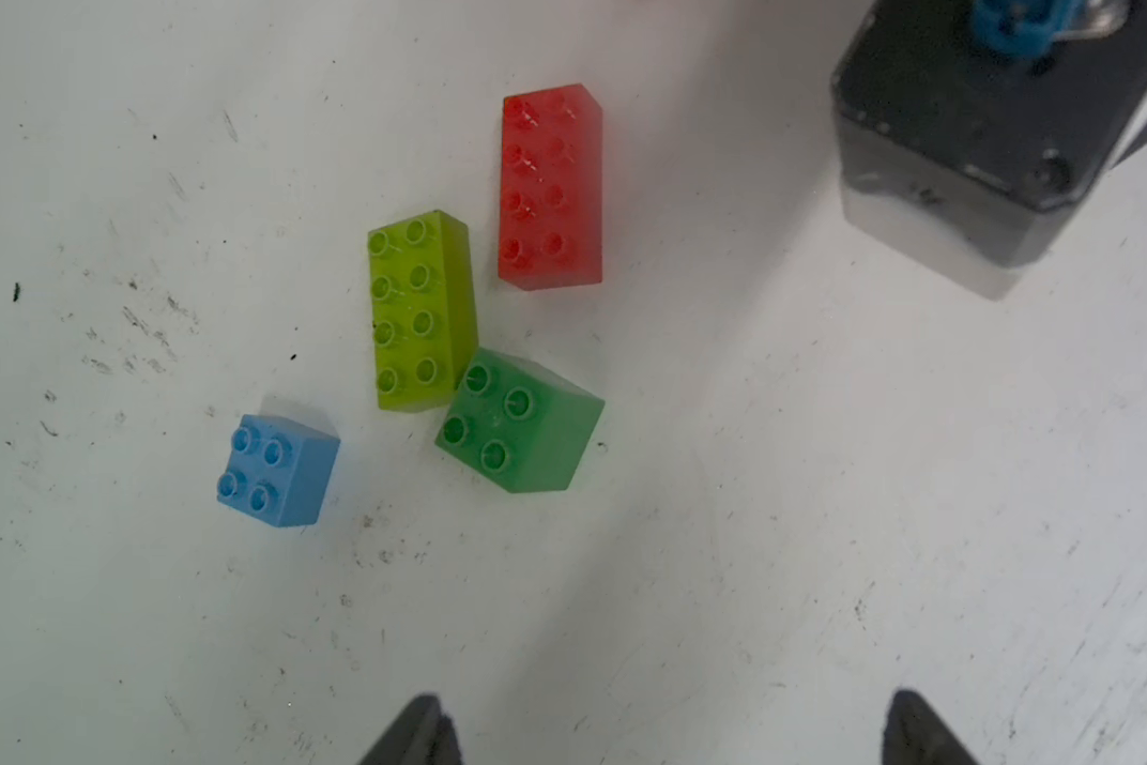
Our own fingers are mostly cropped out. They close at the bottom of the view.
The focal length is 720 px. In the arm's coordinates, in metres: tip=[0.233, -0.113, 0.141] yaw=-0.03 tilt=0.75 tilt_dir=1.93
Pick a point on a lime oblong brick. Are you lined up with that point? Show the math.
Lime oblong brick: at (419, 270)
Spot straight below the gripper: (817, 590)
Gap right in the picture ≈ -0.132 m
Gap up in the picture ≈ 0.100 m
Picture right, in the arm's axes = (cos(yaw), sin(yaw)) = (cos(-0.03), sin(-0.03)) = (1.000, -0.030)
Picture up, in the arm's axes = (-sin(yaw), cos(yaw)) = (0.030, 1.000)
Move = gap right × picture right + gap up × picture up = -0.132 × (1.000, -0.030) + 0.100 × (0.030, 1.000) = (-0.129, 0.104) m
Target = tip + move = (0.233, -0.113) + (-0.129, 0.104) = (0.104, -0.009) m
Distance to move = √((-0.129)² + 0.104²) = 0.166 m
Lined up (within 0.02 m)? 0.166 ≥ 0.02, so no
